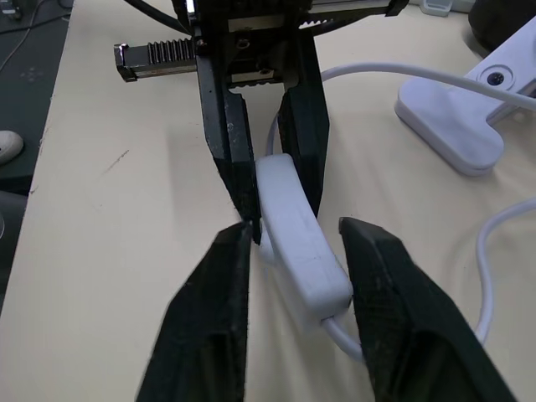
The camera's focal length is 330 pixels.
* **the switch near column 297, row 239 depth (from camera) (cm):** 9.3
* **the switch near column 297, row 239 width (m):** 0.019
